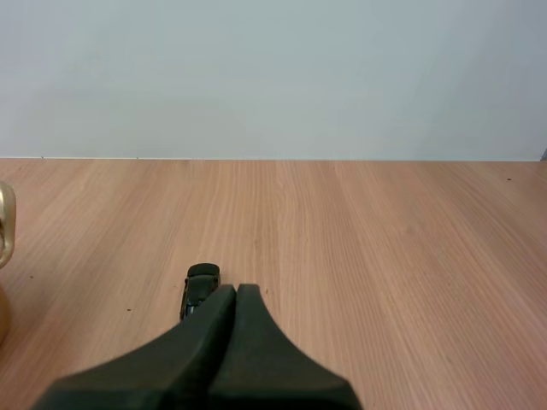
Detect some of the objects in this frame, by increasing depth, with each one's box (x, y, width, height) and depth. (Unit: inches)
- beige mug: [0, 181, 16, 162], 9.5 in
- black toy car: [180, 263, 40, 57], 10.6 in

